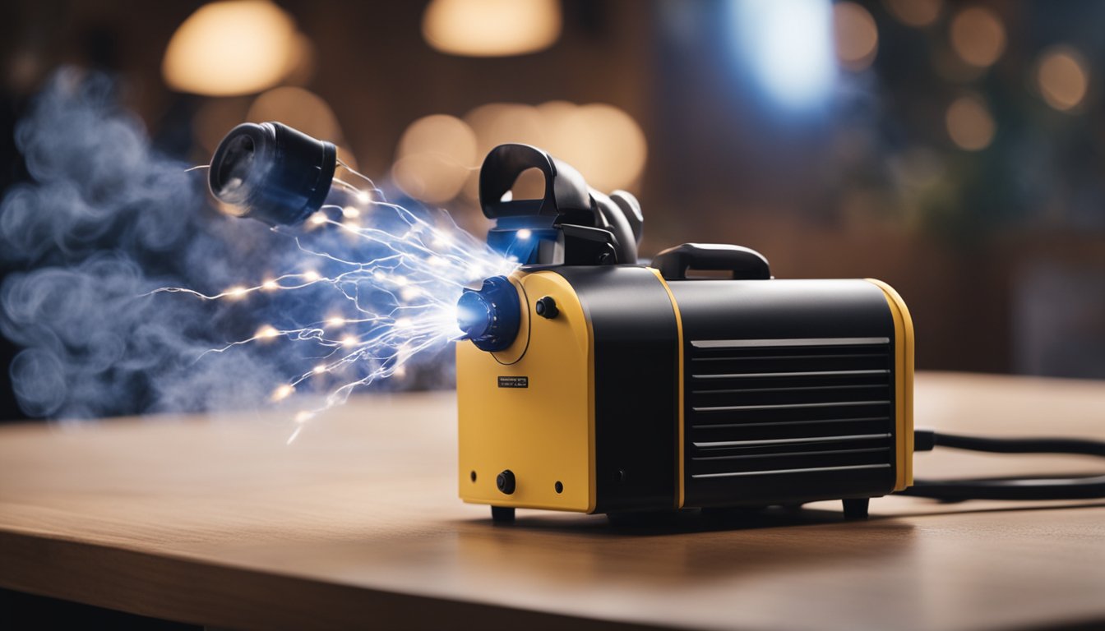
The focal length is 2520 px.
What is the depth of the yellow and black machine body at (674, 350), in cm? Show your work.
Opposite edges: (455, 345), (912, 345)
Actual size ≈ 34.4 cm
Size in the image = 912 - 455 = 457 px
Distance from the camera = focal length · actual size / size in the image = 2520 · 34.4 / 457 = 189.7 cm
